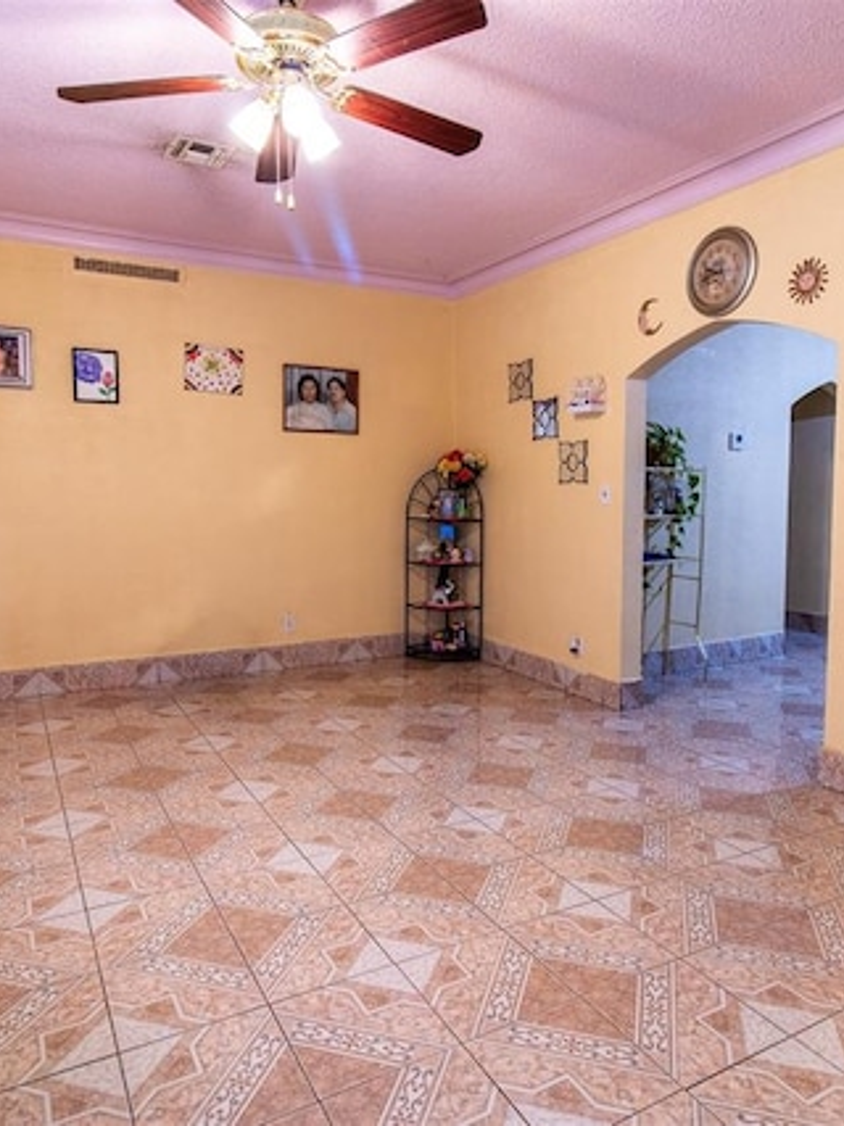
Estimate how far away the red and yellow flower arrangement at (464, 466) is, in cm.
595.7
